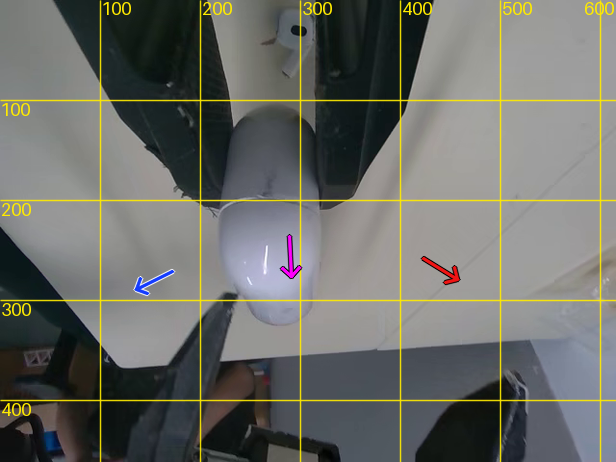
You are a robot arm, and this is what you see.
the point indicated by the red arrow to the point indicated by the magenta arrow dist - 42.1 cm
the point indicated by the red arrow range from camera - 44.9 cm
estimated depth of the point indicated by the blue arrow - 35.6 cm
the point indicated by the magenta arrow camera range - 7.3 cm
